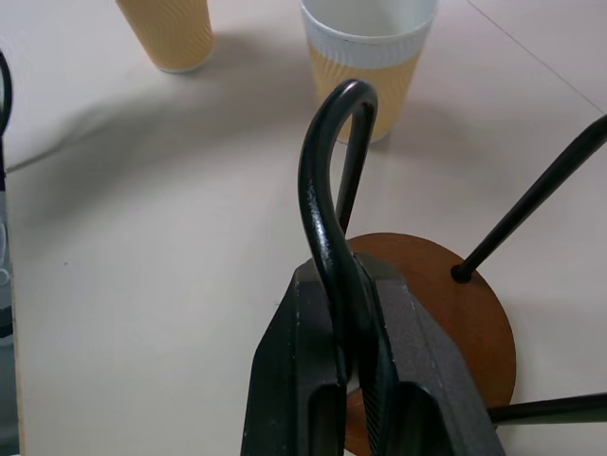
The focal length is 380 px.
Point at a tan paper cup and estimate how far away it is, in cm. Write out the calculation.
Location: (174, 32)
Opposite edges: (137, 36), (212, 36)
Apparent size = 212 - 137 = 75 px
Physical size ~ 5.6 cm
Distance = focal length * physical size / apparent size = 380 * 5.6 / 75 = 28.4 cm
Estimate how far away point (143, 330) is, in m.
0.204
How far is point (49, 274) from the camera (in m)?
0.224
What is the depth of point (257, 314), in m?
0.202
